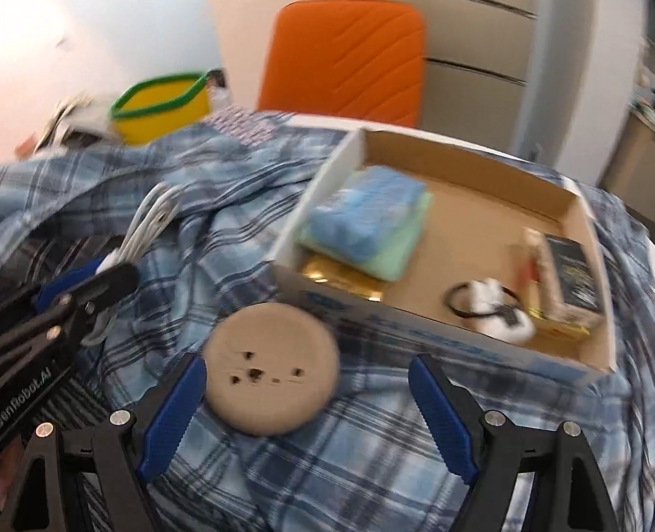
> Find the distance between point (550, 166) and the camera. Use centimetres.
92.7 cm.
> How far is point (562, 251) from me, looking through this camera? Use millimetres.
165 mm.
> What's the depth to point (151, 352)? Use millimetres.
172 mm.
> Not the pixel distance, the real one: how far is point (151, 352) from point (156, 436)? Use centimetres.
13.3 cm.
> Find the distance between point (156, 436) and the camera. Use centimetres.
6.2 cm.
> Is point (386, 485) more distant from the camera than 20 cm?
No.
